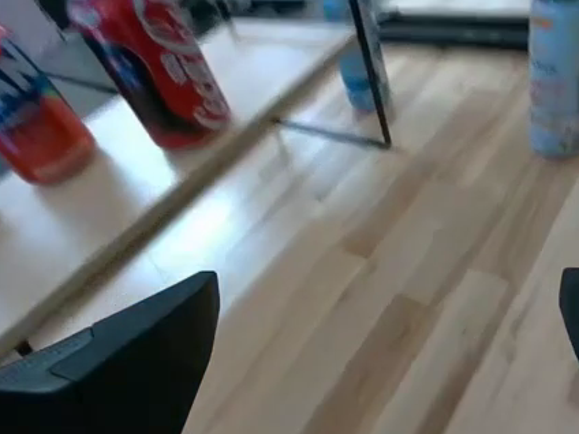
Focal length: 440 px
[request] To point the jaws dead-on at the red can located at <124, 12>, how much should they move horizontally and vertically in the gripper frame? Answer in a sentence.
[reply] I'd say 14.9 centimetres left and 8.1 centimetres up.
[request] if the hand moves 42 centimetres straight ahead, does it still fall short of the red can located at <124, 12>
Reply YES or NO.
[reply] NO
